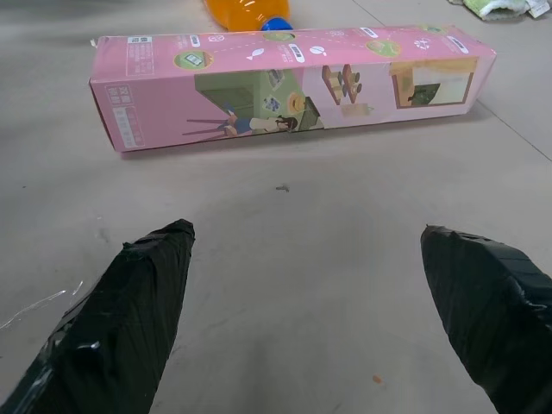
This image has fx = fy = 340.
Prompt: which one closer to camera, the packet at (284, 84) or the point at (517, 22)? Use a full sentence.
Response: Out of the packet at (284, 84) and the point at (517, 22), closest to the camera is the packet at (284, 84).

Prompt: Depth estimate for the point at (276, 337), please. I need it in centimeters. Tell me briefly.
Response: Measured from the camera, the point at (276, 337) is 14.8cm away.

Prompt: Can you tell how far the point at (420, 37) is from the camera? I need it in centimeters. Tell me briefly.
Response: The point at (420, 37) lies at roughly 23.6cm from the camera.

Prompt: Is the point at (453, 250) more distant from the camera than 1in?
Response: Yes

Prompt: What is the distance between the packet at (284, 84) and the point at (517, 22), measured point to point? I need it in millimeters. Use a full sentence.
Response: In the real scene, the packet at (284, 84) and the point at (517, 22) are separated by 375mm, point to point.

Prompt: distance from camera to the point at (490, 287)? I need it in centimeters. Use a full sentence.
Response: From the viewpoint of this photo, the point at (490, 287) is 7.0cm away.

